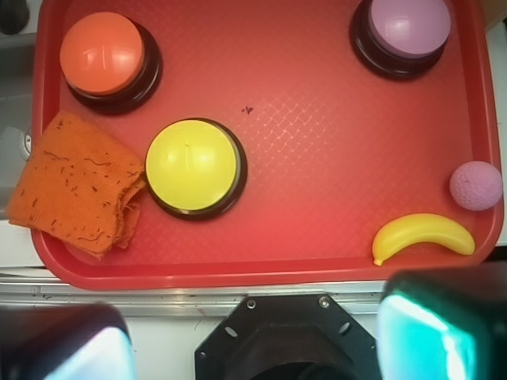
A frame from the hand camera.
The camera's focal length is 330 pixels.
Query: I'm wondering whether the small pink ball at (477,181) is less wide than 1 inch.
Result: nope
